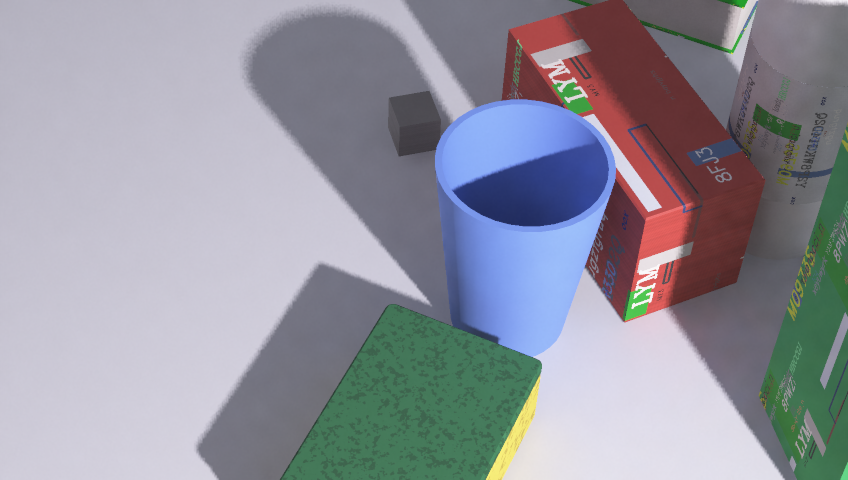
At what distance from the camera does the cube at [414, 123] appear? Roughly 32.2 in from the viewpoint.
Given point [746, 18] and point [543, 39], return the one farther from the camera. The farther one is point [746, 18].
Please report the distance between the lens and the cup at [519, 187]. 29.4 in from the camera.
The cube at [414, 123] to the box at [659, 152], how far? Around 5.4 in, point to point.
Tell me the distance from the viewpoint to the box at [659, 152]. Somewhere near 29.1 in.
